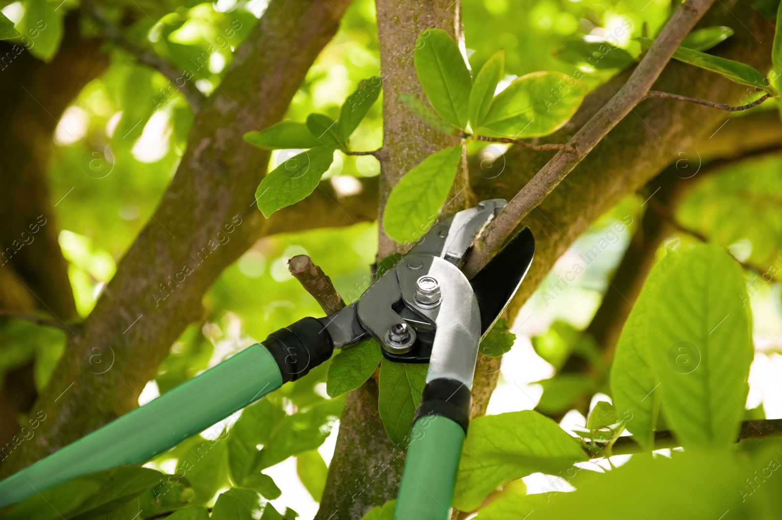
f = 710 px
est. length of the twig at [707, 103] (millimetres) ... 100
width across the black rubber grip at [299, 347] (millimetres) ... 42
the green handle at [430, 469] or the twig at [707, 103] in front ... green handle
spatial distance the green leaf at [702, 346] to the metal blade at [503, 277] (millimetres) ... 287
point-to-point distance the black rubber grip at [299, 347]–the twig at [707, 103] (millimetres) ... 396
